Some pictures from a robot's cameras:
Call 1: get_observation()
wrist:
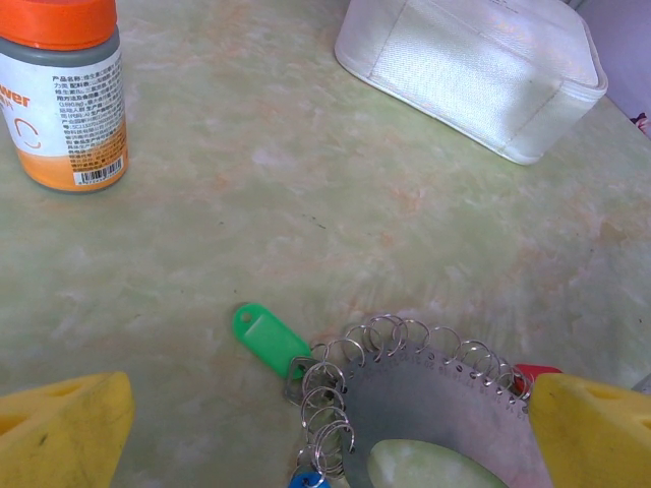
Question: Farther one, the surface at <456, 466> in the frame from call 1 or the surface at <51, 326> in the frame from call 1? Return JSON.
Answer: {"estimate": "surface at <456, 466> in the frame from call 1"}

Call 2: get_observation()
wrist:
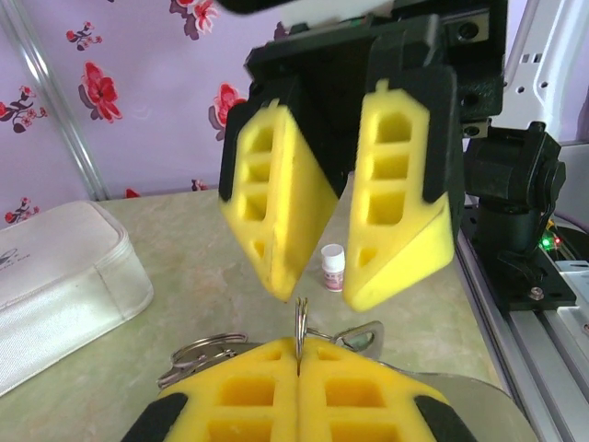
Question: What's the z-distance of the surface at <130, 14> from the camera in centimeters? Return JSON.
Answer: {"estimate_cm": 65.6}

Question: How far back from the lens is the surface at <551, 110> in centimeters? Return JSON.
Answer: {"estimate_cm": 32.7}

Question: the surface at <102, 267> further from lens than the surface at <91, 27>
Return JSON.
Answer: {"estimate": false}

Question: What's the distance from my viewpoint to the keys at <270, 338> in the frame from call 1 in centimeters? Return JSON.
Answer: {"estimate_cm": 21.1}

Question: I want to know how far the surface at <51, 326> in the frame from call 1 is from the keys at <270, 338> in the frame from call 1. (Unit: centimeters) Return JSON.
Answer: {"estimate_cm": 10.2}

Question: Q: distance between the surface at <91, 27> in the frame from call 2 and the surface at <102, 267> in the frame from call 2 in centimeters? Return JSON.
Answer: {"estimate_cm": 52.7}

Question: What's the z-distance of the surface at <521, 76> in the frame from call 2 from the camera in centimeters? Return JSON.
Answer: {"estimate_cm": 33.2}

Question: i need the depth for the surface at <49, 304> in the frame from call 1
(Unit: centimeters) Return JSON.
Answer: {"estimate_cm": 18.8}

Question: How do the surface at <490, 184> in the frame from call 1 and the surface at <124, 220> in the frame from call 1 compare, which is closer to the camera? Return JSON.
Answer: {"estimate": "surface at <124, 220> in the frame from call 1"}

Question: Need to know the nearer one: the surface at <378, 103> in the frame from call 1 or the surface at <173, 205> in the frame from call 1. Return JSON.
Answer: {"estimate": "surface at <173, 205> in the frame from call 1"}

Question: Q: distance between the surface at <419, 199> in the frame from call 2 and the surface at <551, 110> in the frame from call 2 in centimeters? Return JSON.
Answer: {"estimate_cm": 32.3}

